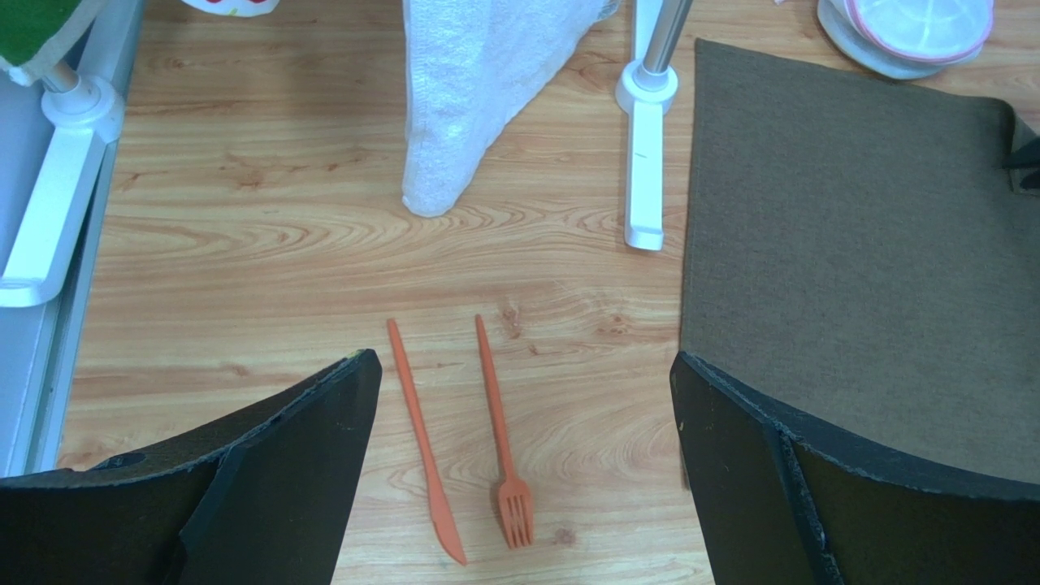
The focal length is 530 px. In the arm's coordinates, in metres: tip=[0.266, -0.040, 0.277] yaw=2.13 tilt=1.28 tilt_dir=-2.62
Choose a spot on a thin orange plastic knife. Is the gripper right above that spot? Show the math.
Thin orange plastic knife: pixel (442, 517)
Going straight down, the gripper lands at: (482, 462)
Offset right in the image: about -0.027 m
Offset up in the image: about -0.038 m
Image right, in the arm's axes = (cos(yaw), sin(yaw)) = (cos(2.13), sin(2.13)) = (-0.531, 0.848)
Image up, in the arm's axes = (-sin(yaw), cos(yaw)) = (-0.848, -0.531)
Move = offset right * image right + offset up * image up = -0.027 * (-0.531, 0.848) + (-0.038) * (-0.848, -0.531) = (0.047, -0.003) m
New position = tip + move = (0.266, -0.040) + (0.047, -0.003) = (0.313, -0.043) m
Length of the move = sqrt(0.047^2 + (-0.003)^2) = 0.047 m
Lined up (within 0.02 m)? 0.047 >= 0.02, so no
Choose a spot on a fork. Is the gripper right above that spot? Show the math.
Fork: pixel (514, 492)
Going straight down, the gripper lands at: (482, 462)
Offset right in the image: about 0.023 m
Offset up in the image: about -0.022 m
Image right, in the arm's axes = (cos(yaw), sin(yaw)) = (cos(2.13), sin(2.13)) = (-0.531, 0.848)
Image up, in the arm's axes = (-sin(yaw), cos(yaw)) = (-0.848, -0.531)
Move = offset right * image right + offset up * image up = 0.023 * (-0.531, 0.848) + (-0.022) * (-0.848, -0.531) = (0.006, 0.031) m
New position = tip + move = (0.266, -0.040) + (0.006, 0.031) = (0.272, -0.009) m
Length of the move = sqrt(0.006^2 + 0.031^2) = 0.032 m
Lined up (within 0.02 m)? 0.032 >= 0.02, so no
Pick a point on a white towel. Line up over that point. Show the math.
White towel: pixel (460, 92)
Going straight down, the gripper lands at: (482, 462)
Offset right in the image: about -0.029 m
Offset up in the image: about 0.191 m
Image right, in the arm's axes = (cos(yaw), sin(yaw)) = (cos(2.13), sin(2.13)) = (-0.531, 0.848)
Image up, in the arm's axes = (-sin(yaw), cos(yaw)) = (-0.848, -0.531)
Move = offset right * image right + offset up * image up = -0.029 * (-0.531, 0.848) + 0.191 * (-0.848, -0.531) = (-0.147, -0.126) m
New position = tip + move = (0.266, -0.040) + (-0.147, -0.126) = (0.119, -0.166) m
Length of the move = sqrt((-0.147)^2 + (-0.126)^2) = 0.194 m
Already lined up (within 0.02 m)? 0.194 >= 0.02, so no
